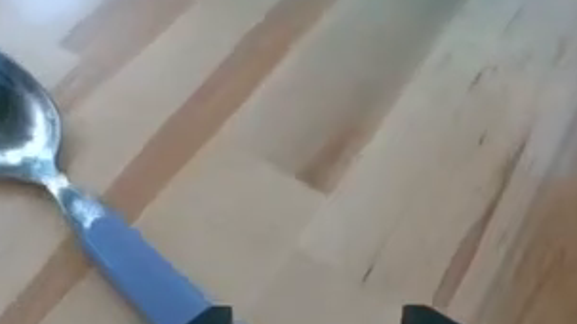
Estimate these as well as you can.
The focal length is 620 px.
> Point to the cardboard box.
Cardboard box not visible.
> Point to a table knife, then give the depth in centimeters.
No table knife in this image.
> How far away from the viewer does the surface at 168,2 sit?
24.9cm.
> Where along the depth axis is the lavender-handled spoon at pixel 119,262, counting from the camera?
16.1cm.
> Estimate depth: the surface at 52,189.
17.7cm.
